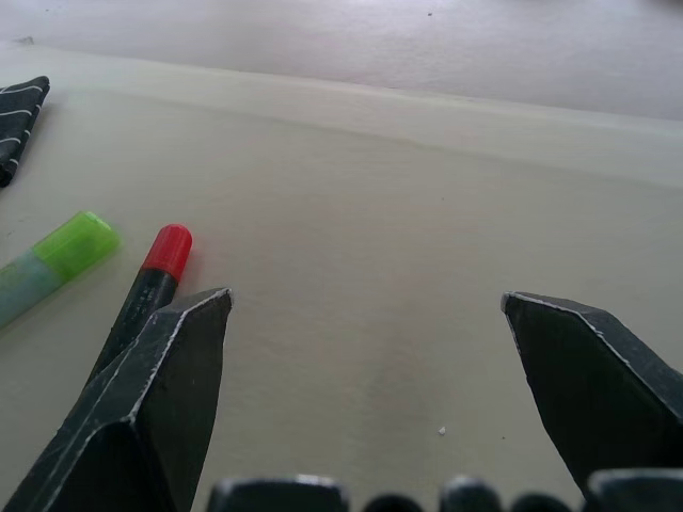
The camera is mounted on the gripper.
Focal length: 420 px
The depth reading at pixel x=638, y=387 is 6 cm.
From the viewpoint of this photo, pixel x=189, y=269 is 20 cm away.
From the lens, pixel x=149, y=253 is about 20 cm away.
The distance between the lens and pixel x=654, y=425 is 6 cm.
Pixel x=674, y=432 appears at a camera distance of 6 cm.
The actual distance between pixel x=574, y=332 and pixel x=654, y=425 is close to 2 cm.
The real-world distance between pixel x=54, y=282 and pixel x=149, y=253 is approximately 5 cm.
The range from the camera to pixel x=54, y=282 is 20 cm.
